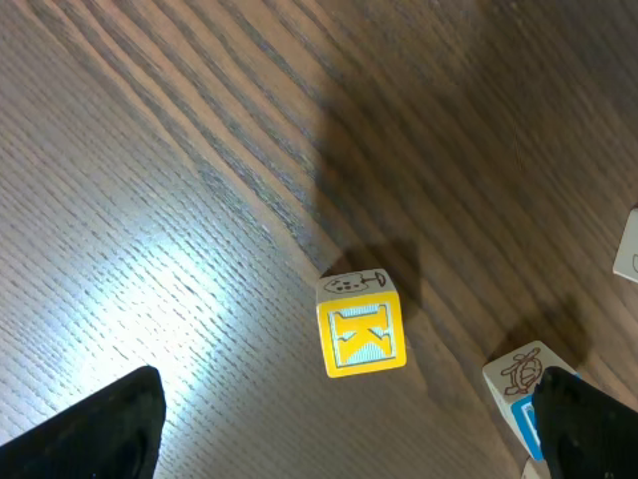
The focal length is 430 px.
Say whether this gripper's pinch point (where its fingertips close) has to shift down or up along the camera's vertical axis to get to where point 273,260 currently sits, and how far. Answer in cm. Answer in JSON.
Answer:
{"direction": "up", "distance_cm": 2.5}

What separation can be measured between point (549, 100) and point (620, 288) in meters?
0.090

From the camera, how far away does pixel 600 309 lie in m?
0.186

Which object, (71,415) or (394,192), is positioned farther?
(394,192)

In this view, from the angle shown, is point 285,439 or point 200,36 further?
point 285,439

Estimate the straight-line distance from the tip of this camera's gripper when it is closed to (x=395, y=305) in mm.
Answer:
63

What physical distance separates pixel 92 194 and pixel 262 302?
0.079 metres

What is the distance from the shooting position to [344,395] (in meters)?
0.193

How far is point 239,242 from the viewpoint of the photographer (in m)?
0.178

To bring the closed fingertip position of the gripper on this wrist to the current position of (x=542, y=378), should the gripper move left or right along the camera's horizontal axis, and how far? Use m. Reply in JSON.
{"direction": "right", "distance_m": 0.044}

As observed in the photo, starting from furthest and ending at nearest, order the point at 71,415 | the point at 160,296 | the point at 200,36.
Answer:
1. the point at 160,296
2. the point at 200,36
3. the point at 71,415

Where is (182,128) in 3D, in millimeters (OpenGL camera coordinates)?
(-52, 43, -169)

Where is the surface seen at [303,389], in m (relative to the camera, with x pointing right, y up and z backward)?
(-0.006, -0.066, -0.192)

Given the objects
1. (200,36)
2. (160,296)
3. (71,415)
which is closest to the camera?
(71,415)

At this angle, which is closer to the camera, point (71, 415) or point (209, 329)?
point (71, 415)

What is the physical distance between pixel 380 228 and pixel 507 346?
3.16 inches

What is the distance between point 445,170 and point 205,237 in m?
0.101

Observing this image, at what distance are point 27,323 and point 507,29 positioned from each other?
227 mm

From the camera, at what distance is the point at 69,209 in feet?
0.575

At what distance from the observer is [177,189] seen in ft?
0.570

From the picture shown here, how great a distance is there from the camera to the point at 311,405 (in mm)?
194

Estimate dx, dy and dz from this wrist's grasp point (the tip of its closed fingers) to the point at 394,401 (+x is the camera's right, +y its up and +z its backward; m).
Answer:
(0.029, -0.040, -0.099)

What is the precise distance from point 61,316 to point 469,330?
173mm

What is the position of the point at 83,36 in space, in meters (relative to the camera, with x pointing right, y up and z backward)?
(-0.086, 0.074, -0.162)

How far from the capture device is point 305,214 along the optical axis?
0.176 metres

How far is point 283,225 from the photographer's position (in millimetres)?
177

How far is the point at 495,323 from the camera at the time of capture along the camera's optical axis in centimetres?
18.7
